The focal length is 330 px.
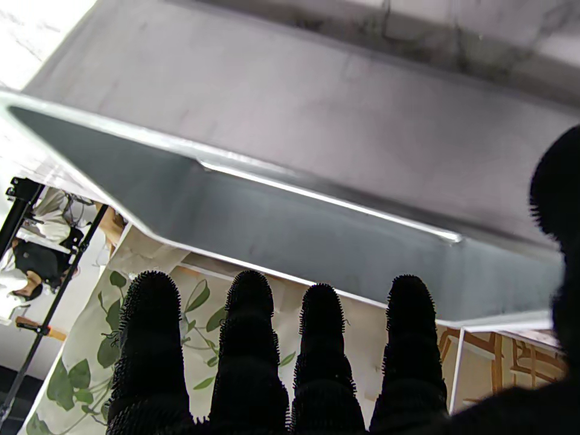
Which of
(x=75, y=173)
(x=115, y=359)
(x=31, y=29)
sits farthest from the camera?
(x=115, y=359)

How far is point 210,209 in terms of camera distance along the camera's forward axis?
25.9cm

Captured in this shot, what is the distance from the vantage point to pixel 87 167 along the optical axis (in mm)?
160

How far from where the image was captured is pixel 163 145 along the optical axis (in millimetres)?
103

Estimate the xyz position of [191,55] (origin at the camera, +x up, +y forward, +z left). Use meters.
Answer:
(0.055, 0.117, 0.033)

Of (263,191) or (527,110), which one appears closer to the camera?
(527,110)

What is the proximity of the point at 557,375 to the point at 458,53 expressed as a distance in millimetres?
942

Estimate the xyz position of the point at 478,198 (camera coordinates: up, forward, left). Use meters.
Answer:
(0.006, 0.096, -0.058)

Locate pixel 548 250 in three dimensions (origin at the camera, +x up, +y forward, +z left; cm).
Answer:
(-1.0, 9.0, -7.5)

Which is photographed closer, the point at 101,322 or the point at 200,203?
the point at 200,203

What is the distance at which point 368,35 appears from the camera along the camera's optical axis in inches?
4.81

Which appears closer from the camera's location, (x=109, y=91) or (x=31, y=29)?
(x=109, y=91)

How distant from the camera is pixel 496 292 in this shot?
17.7 centimetres

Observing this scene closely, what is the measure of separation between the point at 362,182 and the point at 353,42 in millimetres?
66

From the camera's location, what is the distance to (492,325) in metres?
0.181

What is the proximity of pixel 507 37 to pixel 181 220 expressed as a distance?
0.220 metres

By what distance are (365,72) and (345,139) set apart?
0.110 ft

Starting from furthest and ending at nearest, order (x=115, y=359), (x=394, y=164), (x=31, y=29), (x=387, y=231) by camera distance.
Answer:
(x=115, y=359) → (x=387, y=231) → (x=31, y=29) → (x=394, y=164)

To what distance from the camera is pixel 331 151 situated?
0.329ft

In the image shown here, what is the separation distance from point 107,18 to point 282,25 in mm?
63

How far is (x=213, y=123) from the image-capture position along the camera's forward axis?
0.103 meters

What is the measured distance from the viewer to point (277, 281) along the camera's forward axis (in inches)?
27.53

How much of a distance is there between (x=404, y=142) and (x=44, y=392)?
0.737m
